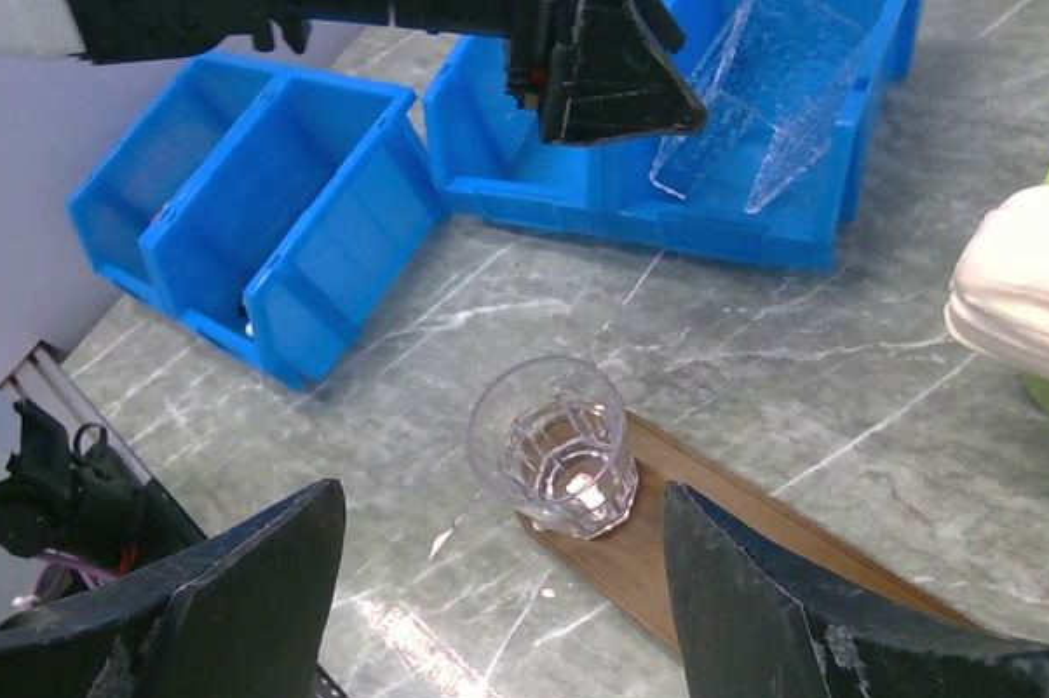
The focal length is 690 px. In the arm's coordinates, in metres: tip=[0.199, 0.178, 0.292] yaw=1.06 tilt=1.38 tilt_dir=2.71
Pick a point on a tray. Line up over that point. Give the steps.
Tray: at (650, 542)
Where the gripper would land: (698, 668)
Error right in the image ≈ -0.016 m
Error up in the image ≈ 0.067 m
Image right, in the arm's axes = (cos(yaw), sin(yaw)) = (cos(1.06), sin(1.06)) = (0.489, 0.872)
Image up, in the arm's axes = (-sin(yaw), cos(yaw)) = (-0.872, 0.489)
Move = error right × image right + error up × image up = -0.016 × (0.489, 0.872) + 0.067 × (-0.872, 0.489) = (-0.066, 0.019) m
New position = tip + move = (0.199, 0.178) + (-0.066, 0.019) = (0.133, 0.197) m
Length of the move = √((-0.066)² + 0.019²) = 0.069 m
Lined up to begin with (within 0.02 m)? 0.069 ≥ 0.02, so no
